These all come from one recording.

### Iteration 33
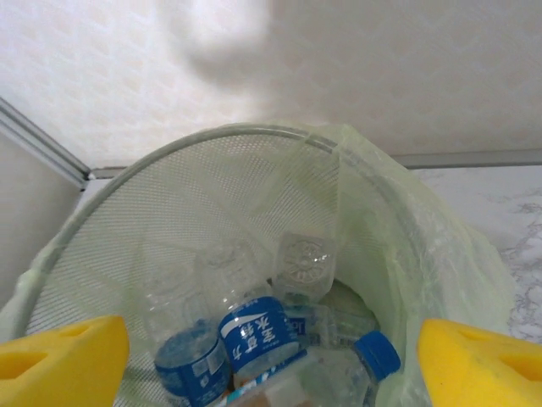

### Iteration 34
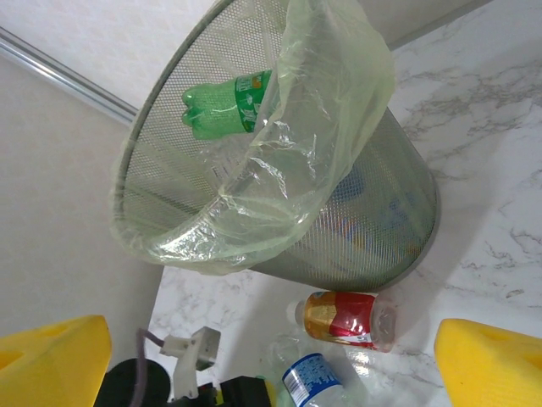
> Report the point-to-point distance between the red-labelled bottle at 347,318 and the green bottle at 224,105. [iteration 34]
~25.9 centimetres.
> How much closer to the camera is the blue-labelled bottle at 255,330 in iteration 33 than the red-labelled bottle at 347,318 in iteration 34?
7.6 centimetres.
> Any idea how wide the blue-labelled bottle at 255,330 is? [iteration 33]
~5.4 centimetres.
